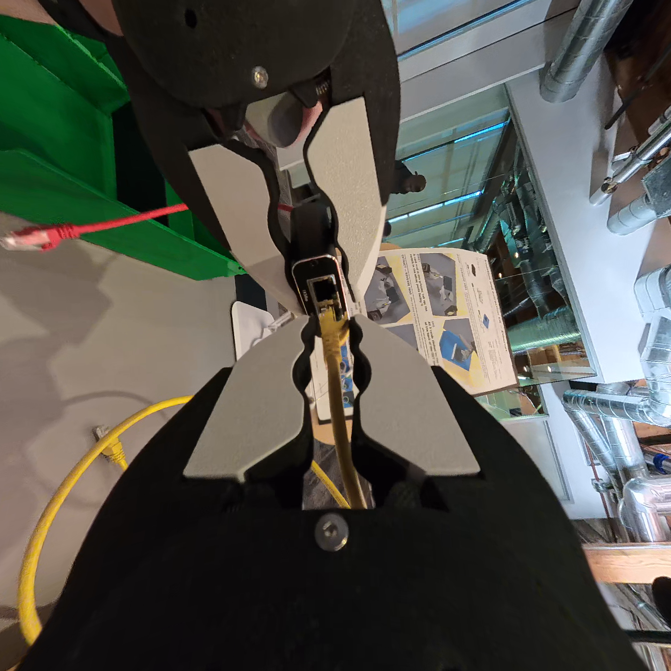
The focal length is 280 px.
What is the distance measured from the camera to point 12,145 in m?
0.260

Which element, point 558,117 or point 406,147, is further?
point 406,147

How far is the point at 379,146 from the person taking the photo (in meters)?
0.113

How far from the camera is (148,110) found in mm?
100

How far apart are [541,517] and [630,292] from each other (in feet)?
10.679

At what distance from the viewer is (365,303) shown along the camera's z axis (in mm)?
507

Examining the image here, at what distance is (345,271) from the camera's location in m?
0.144

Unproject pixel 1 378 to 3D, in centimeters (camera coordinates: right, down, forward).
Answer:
(-26.7, 3.5, 22.5)

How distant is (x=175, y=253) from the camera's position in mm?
349

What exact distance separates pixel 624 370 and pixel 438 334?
2737 mm

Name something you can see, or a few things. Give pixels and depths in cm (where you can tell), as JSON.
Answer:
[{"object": "yellow cord", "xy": [337, 392]}, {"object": "board", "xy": [454, 319], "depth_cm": 52.4}, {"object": "green bin", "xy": [72, 181], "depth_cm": 21.1}]

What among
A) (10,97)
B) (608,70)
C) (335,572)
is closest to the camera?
(335,572)

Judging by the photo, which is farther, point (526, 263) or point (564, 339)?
point (526, 263)

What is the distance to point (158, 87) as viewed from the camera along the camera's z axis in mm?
96

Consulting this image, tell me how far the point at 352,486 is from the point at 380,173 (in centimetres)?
12.4

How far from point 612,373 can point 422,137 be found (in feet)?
9.739

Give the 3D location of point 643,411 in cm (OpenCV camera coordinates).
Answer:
(235.2, 58.4, 215.2)

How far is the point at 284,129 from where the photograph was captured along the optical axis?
129 millimetres
